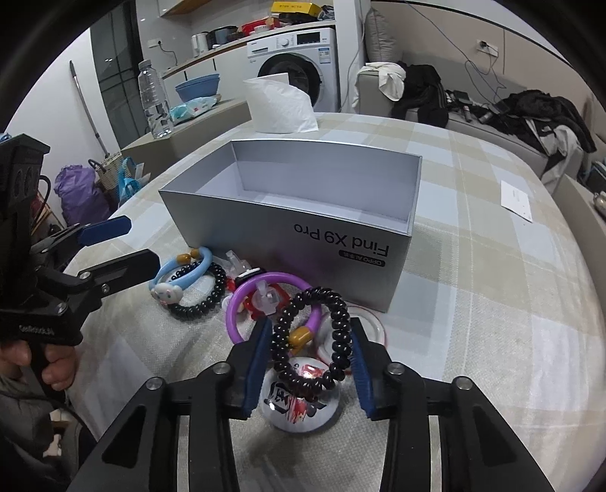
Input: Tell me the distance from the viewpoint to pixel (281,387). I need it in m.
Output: 0.107 metres
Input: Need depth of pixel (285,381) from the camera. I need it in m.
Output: 0.104 metres
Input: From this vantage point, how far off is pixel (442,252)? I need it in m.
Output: 0.168 metres
